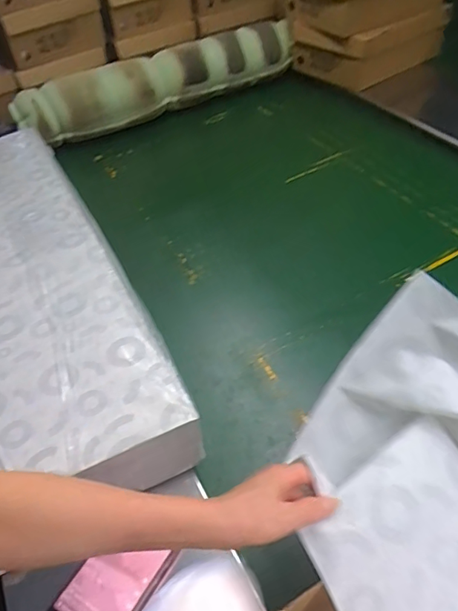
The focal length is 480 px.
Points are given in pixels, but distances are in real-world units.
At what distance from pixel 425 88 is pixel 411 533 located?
4.477 feet

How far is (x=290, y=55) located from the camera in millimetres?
1407

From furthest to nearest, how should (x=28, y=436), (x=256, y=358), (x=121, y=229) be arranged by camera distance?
(x=121, y=229) > (x=256, y=358) > (x=28, y=436)

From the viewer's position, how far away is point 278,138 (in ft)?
3.919

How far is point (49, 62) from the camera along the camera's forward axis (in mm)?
1329

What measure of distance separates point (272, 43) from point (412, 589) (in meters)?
1.379

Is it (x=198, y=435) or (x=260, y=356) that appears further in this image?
(x=260, y=356)

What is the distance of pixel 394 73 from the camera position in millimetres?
1365

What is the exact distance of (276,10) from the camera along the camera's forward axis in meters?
1.555

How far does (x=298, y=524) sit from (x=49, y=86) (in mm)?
1190

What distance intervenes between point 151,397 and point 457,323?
1.066ft

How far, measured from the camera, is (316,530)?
413 mm

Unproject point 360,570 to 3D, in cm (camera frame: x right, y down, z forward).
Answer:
(11.3, 22.7, 40.0)

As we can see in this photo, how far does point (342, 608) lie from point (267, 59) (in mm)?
1371

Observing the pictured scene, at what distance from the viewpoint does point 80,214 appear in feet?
2.727

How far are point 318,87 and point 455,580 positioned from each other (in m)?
1.225

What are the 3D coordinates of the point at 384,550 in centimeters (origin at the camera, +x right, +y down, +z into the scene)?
(13.5, 21.2, 40.7)

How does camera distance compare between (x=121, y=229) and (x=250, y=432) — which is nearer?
(x=250, y=432)

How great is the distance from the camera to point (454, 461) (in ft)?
1.439

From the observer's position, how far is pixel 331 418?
1.583 ft

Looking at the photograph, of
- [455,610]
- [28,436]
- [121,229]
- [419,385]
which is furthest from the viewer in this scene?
[121,229]

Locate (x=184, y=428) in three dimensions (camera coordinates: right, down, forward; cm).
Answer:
(-4.9, 13.5, 51.5)

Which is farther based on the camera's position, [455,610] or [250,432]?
[250,432]
